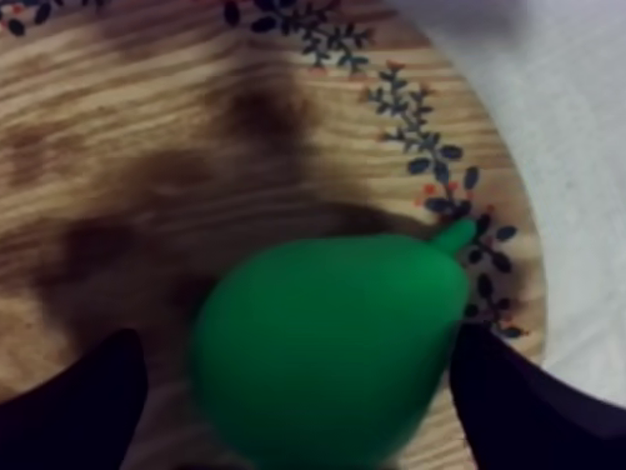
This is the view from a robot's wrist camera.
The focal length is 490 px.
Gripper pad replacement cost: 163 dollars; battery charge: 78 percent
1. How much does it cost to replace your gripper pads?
163 dollars
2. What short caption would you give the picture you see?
Green toy-like pear between gripper fingers
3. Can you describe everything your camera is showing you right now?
A smooth green pear-shaped object with a short stem sits on a round, wood-patterned surface, between two dark gripper fingers at the lower corners. The surface has a border of dark leaves and small red berries, with brownish shadowy patches on the left. A pale, whitish surface shows beyond its curved edge on the right.
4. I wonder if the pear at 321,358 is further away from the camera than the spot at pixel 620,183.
no
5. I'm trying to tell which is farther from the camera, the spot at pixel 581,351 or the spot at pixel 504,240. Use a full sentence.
For the spot at pixel 581,351 versus the spot at pixel 504,240, the deeper object is the spot at pixel 581,351.
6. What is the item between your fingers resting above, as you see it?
The green pear-shaped item is on a round, wood-patterned surface with a leafy border.
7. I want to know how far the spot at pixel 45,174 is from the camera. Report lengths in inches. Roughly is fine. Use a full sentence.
The distance between the lens and the spot at pixel 45,174 is 5 inches.
